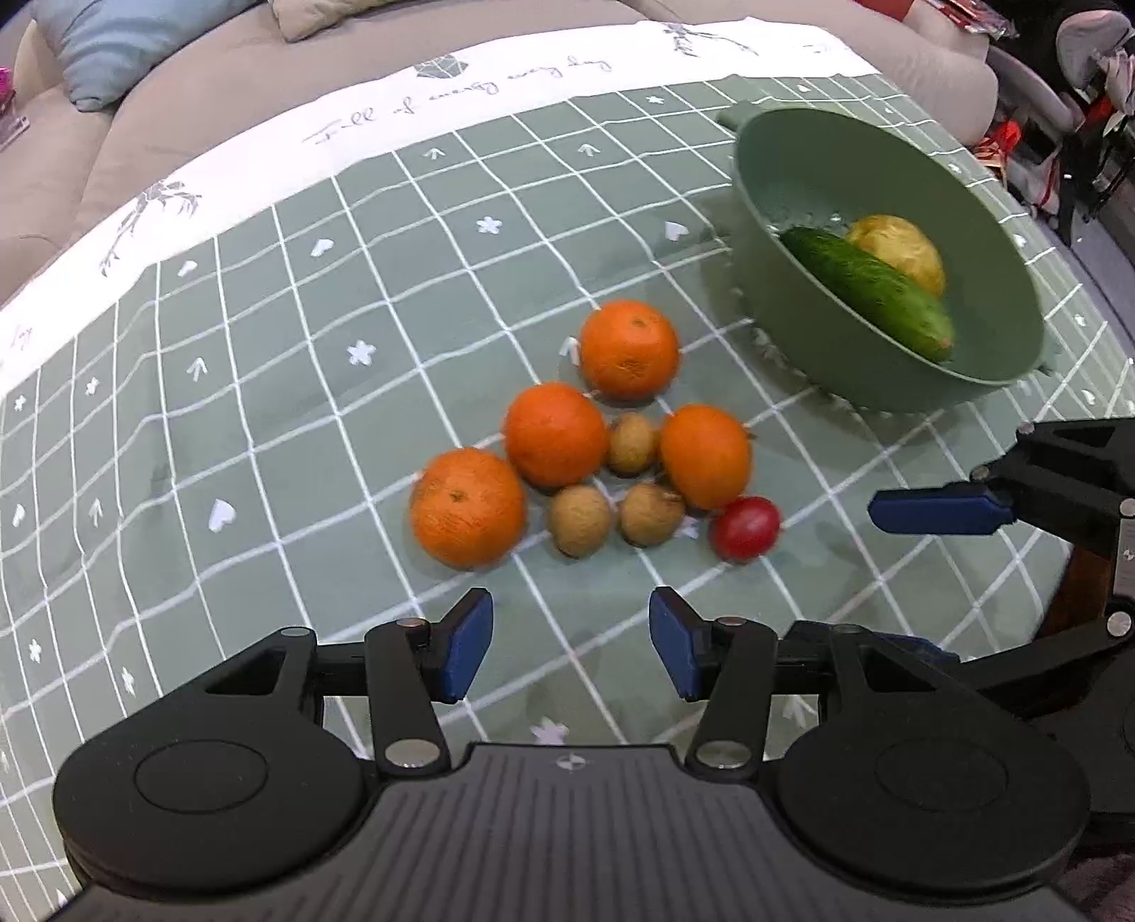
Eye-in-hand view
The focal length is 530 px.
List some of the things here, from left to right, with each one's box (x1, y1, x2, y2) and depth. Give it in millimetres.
- orange fruit: [409, 448, 526, 569], 188 mm
- orange fruit: [502, 382, 609, 490], 199 mm
- small brown fruit: [548, 485, 614, 558], 204 mm
- orange fruit: [579, 301, 680, 401], 218 mm
- small brown fruit: [607, 413, 658, 477], 216 mm
- small brown fruit: [619, 483, 685, 547], 205 mm
- orange fruit: [659, 404, 752, 511], 199 mm
- red radish: [709, 496, 781, 562], 207 mm
- green bowl: [719, 104, 1053, 413], 265 mm
- green cucumber: [780, 227, 954, 362], 178 mm
- yellow potato: [846, 215, 946, 297], 226 mm

